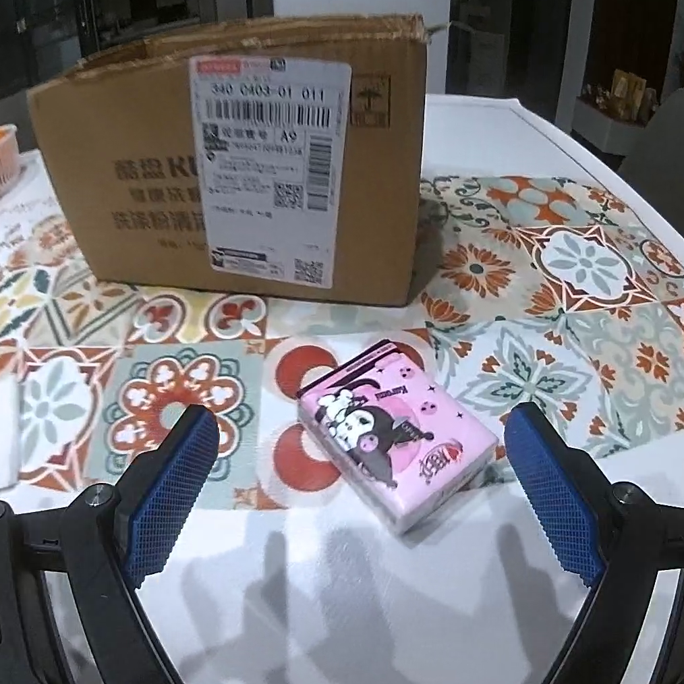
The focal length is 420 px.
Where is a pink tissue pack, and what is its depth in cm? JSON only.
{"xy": [396, 435], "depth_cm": 15.3}
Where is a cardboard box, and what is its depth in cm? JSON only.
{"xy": [123, 146], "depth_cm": 18.7}
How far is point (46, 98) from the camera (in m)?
0.166
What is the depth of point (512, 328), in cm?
23.3
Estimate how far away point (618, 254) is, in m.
0.290
